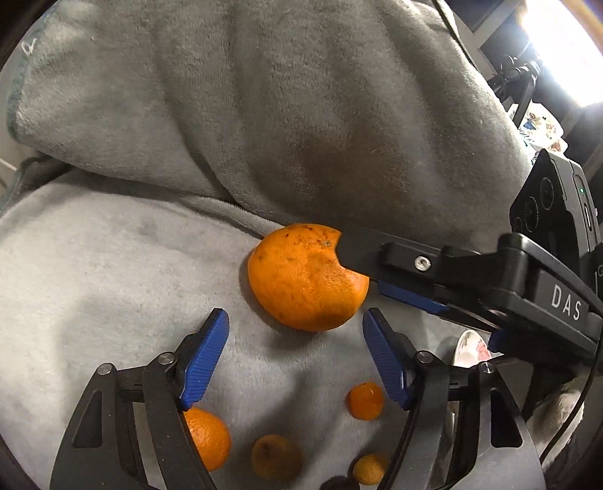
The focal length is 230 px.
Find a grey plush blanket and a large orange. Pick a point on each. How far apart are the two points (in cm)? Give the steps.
Grey plush blanket: at (113, 264), depth: about 10.5 cm
Large orange: at (305, 279), depth: about 11.6 cm
Difference across the image: about 11.2 cm
Depth difference = 11.6 - 10.5 = 1.1 cm
Total distance = sqrt(difference across the image^2 + depth difference^2) = sqrt(11.2^2 + 1.1^2) = 11.3 cm
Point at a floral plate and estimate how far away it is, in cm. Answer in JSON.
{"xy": [471, 347], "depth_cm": 21.3}
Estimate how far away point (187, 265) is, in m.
0.132
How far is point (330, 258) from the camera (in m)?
0.123
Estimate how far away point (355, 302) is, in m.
0.124
